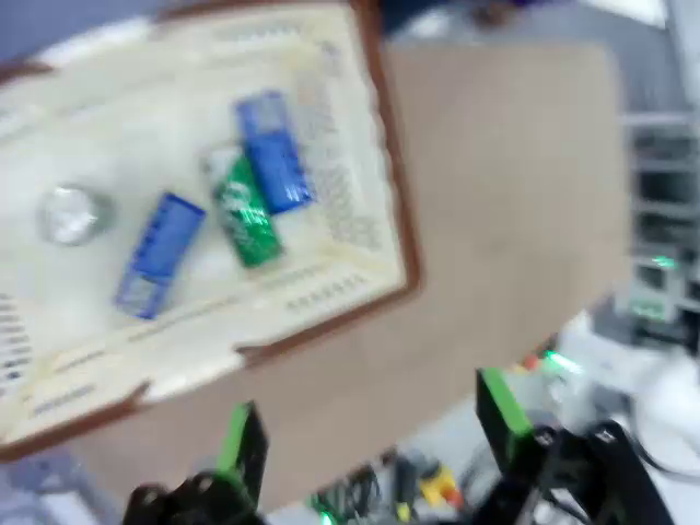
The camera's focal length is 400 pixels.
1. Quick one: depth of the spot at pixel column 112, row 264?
0.378 m
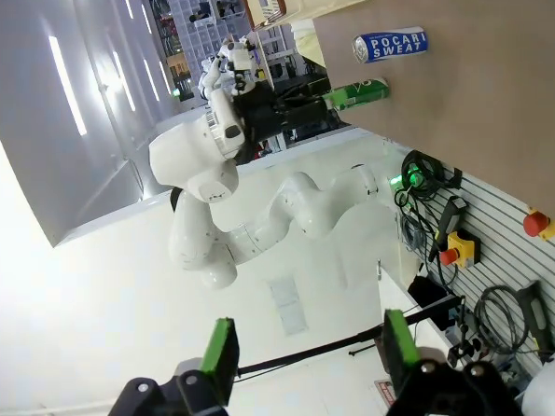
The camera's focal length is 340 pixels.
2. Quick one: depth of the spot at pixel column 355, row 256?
2.219 m
